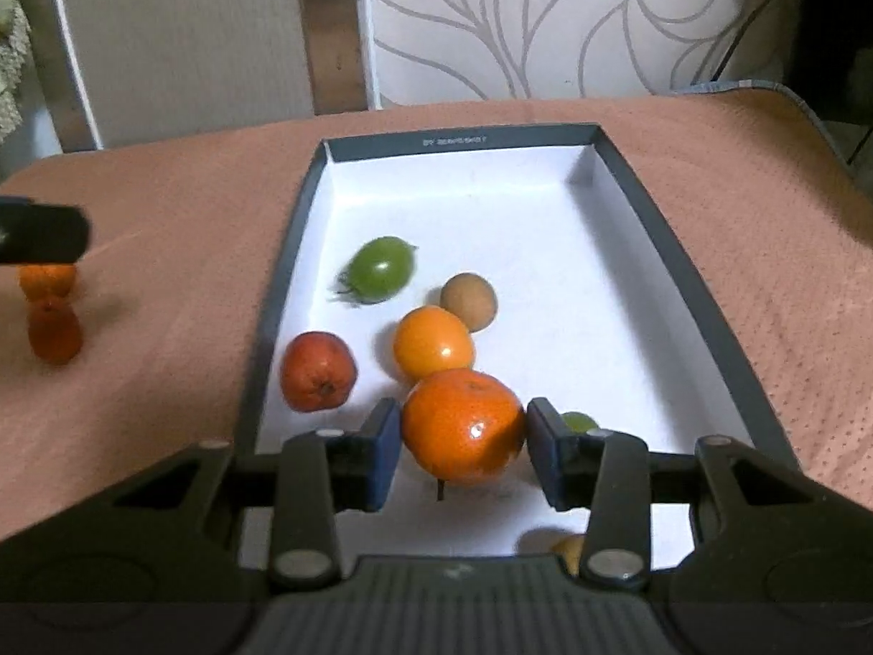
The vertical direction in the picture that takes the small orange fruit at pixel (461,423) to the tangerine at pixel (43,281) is up.
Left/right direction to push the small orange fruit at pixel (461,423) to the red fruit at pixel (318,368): left.
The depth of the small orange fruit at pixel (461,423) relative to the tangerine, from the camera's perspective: closer.
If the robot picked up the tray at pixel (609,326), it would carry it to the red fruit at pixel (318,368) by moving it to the left in the frame.
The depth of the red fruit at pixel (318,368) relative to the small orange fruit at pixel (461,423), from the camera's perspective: farther.
